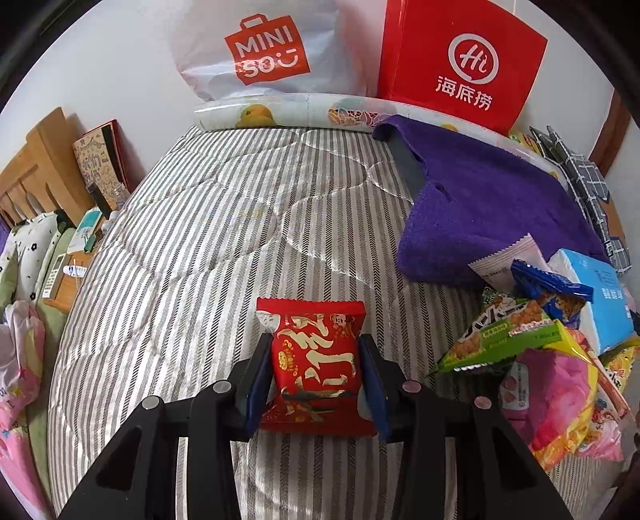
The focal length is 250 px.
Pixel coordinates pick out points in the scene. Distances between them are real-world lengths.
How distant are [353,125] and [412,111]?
79mm

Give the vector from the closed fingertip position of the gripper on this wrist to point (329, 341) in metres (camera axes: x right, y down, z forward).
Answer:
(0.006, -0.009, -0.031)

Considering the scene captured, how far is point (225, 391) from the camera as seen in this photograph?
7.1 cm

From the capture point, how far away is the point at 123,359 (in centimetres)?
11.3

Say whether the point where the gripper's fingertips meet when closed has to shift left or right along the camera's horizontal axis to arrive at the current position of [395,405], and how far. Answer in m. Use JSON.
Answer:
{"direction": "right", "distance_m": 0.025}

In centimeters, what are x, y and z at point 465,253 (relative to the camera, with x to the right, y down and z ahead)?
(9.3, -1.5, 13.4)

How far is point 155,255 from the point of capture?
158 millimetres

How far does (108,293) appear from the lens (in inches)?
5.38

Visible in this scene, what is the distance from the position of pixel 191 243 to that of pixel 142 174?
539 millimetres

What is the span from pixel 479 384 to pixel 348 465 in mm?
92

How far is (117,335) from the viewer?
0.397 ft

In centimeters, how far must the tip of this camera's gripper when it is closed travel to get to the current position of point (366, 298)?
4.2

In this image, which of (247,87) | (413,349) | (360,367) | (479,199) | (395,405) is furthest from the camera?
(247,87)

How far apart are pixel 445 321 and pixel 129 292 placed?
0.217 meters

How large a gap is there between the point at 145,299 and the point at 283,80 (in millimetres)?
282

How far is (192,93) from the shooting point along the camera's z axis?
33.1 centimetres

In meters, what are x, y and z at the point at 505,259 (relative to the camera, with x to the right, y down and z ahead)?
(0.107, -0.010, 0.109)

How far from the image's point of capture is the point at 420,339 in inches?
5.25

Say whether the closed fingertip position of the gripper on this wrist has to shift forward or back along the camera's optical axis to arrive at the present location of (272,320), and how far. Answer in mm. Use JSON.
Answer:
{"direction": "back", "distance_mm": 21}

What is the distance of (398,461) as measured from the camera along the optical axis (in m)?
0.094

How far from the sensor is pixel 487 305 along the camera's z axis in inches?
4.75

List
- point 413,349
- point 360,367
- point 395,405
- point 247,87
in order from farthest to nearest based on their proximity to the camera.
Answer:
point 247,87 > point 413,349 > point 360,367 > point 395,405

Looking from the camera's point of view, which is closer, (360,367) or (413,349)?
(360,367)

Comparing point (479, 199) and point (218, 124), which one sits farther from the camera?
point (218, 124)

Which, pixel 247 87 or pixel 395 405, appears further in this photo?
pixel 247 87

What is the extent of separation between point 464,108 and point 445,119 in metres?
0.076

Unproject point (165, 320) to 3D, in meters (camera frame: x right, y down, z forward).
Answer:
(-0.094, 0.026, 0.131)
